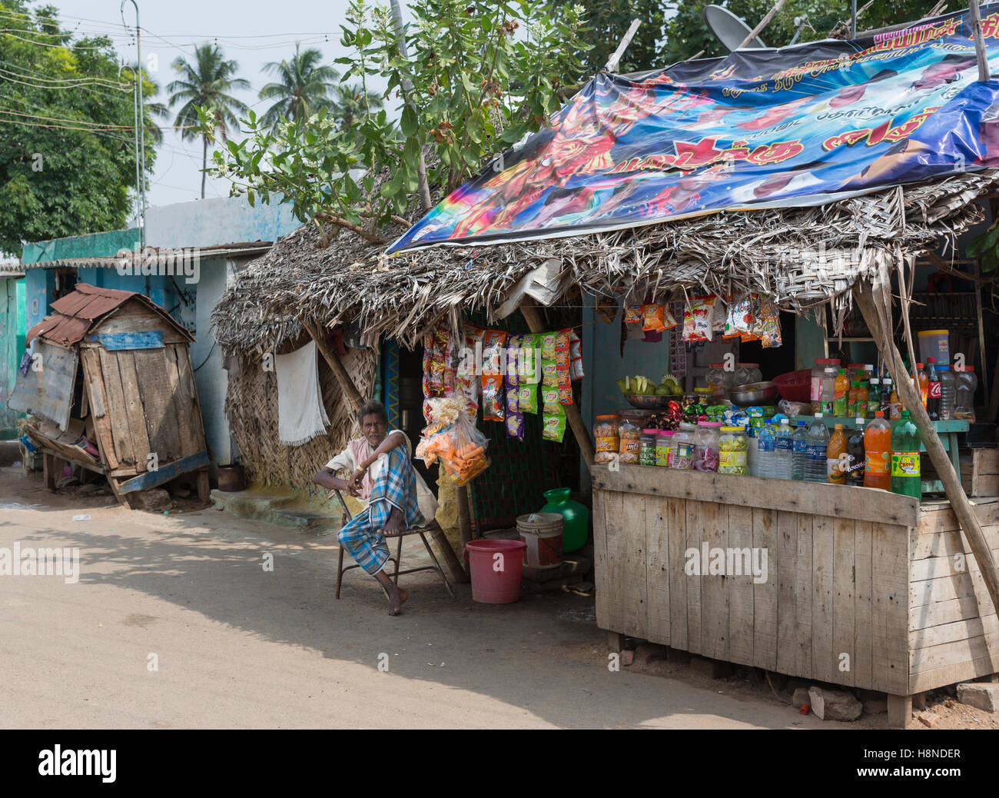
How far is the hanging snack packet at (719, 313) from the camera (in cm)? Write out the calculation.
Endpoints: (719, 296), (719, 332)
Real size: about 20.7 cm
Size in pixels = 332 - 296 = 36 px
Focal length: about 850 px
Depth = focal length * real size / size in pixels = 850 * 20.7 / 36 = 488.8 cm
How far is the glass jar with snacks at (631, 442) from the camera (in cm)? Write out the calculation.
Endpoints: (629, 417), (629, 463)
Real size: about 29.4 cm
Size in pixels = 463 - 417 = 46 px
Depth = focal length * real size / size in pixels = 850 * 29.4 / 46 = 543.3 cm
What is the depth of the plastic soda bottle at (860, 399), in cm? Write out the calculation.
Endpoints: (861, 379), (861, 418)
Real size: about 21.5 cm
Size in pixels = 418 - 379 = 39 px
Depth = focal length * real size / size in pixels = 850 * 21.5 / 39 = 468.6 cm
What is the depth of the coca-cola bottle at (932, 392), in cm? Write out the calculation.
Endpoints: (932, 357), (934, 420)
Real size: about 34.1 cm
Size in pixels = sqrt((934 - 932)^2 + (420 - 357)^2) = 63 px
Depth = focal length * real size / size in pixels = 850 * 34.1 / 63 = 460.1 cm
